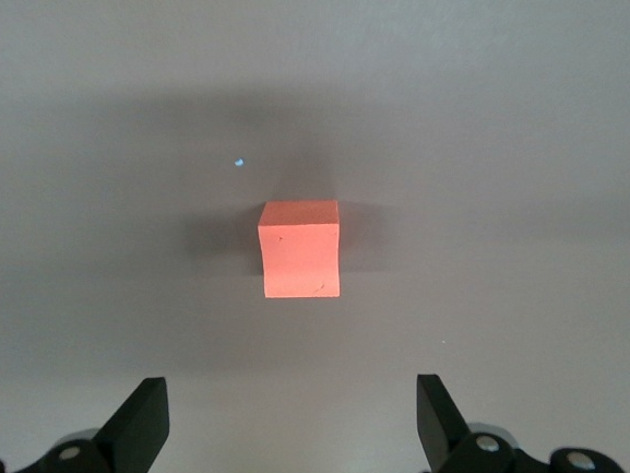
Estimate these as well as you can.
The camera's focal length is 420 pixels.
the point at <614, 197> distance from viewpoint = 36 centimetres
the point at <188, 269> distance from viewpoint = 40 centimetres
the orange block seen at <299, 249> distance from viewpoint = 33 centimetres
the point at <88, 226> distance from viewpoint = 39 centimetres
the point at <375, 336> distance from viewpoint = 43 centimetres
the point at <610, 413> distance from viewpoint = 46 centimetres
the point at <14, 405> or the point at <133, 275> nearer camera = the point at <133, 275>
